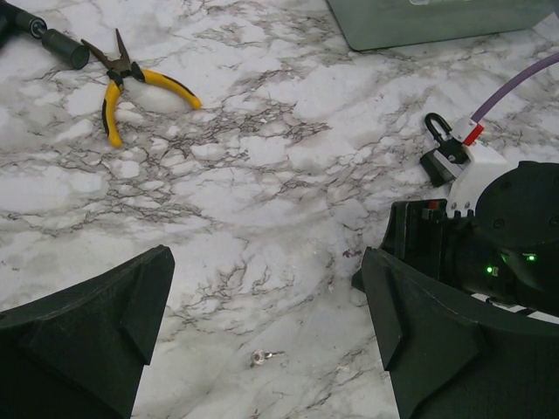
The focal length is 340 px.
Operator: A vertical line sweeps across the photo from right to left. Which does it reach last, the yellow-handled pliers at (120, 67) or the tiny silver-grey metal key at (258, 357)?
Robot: the yellow-handled pliers
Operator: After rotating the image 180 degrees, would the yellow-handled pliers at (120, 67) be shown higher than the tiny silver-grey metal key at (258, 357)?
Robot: no
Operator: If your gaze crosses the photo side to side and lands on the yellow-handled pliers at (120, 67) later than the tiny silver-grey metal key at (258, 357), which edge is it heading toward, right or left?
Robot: left
